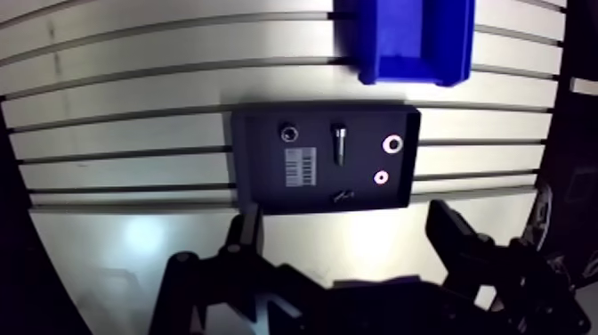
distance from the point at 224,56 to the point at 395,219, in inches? 11.8 in
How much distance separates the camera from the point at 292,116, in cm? 37.8 cm
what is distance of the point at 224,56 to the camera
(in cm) 35.1 cm
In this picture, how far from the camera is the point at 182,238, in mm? 443 mm
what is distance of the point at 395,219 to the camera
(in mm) 442 mm
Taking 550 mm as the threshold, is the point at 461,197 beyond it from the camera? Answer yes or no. no
